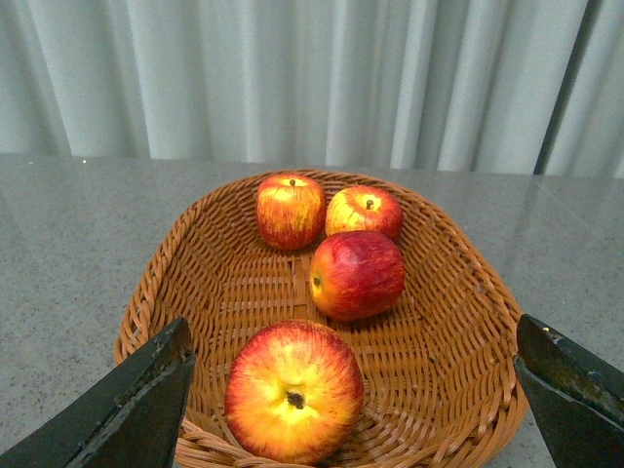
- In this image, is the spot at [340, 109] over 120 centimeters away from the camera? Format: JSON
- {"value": false}
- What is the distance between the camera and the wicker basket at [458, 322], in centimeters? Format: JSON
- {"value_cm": 27.1}
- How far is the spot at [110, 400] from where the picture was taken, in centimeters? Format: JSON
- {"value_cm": 6.8}
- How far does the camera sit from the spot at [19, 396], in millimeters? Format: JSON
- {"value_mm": 253}
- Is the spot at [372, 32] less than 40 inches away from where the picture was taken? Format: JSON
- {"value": true}
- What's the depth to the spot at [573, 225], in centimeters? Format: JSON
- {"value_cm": 48.6}
